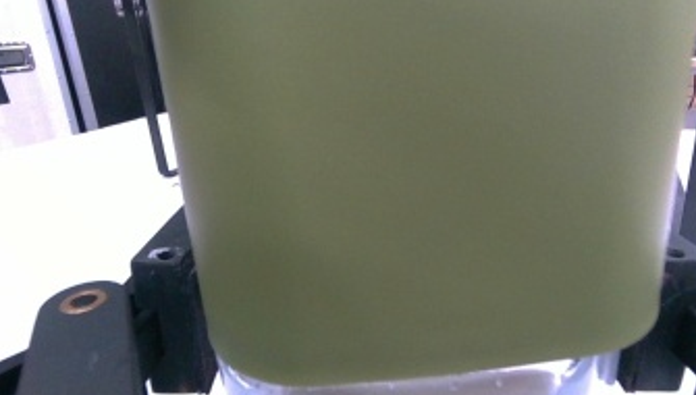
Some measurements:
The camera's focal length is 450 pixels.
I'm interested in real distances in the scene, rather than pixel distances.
The distance of the spot at pixel (566, 254) from the spot at pixel (5, 198) is about 43.0cm.
distance from the spot at pixel (142, 73) to the spot at pixel (46, 34) is roughly 174.3cm
The camera depth at the spot at pixel (46, 34) is 169.4cm.
From the viewpoint of this photo, the spot at pixel (379, 294) is 4.1cm away.
The depth of the spot at pixel (414, 215) is 3.8cm.
Out of the spot at pixel (273, 296) and the spot at pixel (5, 198), the one further from the camera is the spot at pixel (5, 198).
From the camera's viewpoint, the farther of the spot at pixel (142, 73) and the spot at pixel (566, 254) is the spot at pixel (142, 73).
